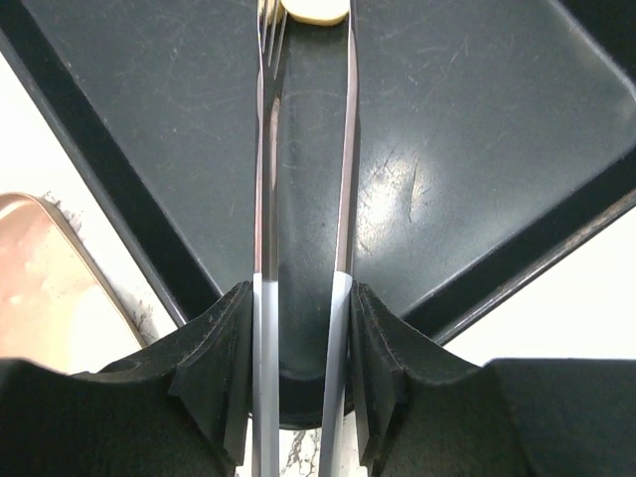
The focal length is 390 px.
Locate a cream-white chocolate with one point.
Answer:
(316, 9)

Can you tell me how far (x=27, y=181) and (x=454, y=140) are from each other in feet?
0.719

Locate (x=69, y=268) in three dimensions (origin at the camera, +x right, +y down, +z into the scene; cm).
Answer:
(-12.6, 1.3, 19.3)

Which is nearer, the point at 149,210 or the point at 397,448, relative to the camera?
the point at 397,448

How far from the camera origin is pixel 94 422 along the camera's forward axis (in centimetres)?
4.6

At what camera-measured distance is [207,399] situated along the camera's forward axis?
0.079 metres

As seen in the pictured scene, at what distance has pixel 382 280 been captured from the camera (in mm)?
179

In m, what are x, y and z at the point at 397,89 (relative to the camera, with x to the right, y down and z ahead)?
(0.036, -0.074, 0.187)

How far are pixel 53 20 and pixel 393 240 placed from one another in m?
0.215

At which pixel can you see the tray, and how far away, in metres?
[477, 129], 0.181 metres

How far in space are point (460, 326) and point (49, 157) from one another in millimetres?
219

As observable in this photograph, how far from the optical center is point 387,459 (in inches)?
2.86

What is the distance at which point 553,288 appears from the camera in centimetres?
17.4

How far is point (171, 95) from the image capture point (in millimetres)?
198

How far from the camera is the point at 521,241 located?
17.0 centimetres

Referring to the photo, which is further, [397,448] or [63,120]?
[63,120]

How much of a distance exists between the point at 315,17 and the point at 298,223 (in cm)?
9.8

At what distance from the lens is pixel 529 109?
0.179 metres
